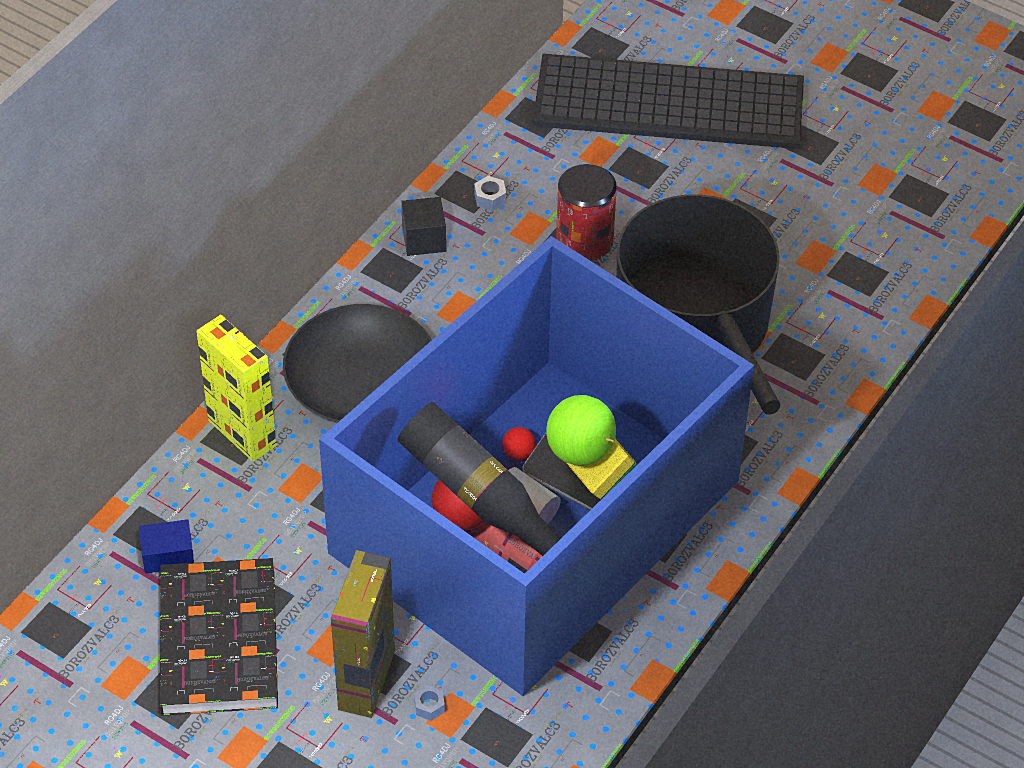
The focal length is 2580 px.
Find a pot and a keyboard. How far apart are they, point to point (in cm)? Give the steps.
Pot: at (707, 271), depth ≈ 330.5 cm
Keyboard: at (669, 101), depth ≈ 348.1 cm
Offset in the image plane ≈ 24.0 cm
Depth offset = 348.1 - 330.5 = 17.6 cm
Straight-line distance = sqrt(offset in the image plane^2 + depth offset^2) = sqrt(24.0^2 + 17.6^2) = 29.8 cm
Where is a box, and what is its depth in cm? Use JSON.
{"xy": [363, 633], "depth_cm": 275.7}
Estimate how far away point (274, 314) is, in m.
3.767
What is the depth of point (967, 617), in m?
3.723
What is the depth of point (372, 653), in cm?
281.3
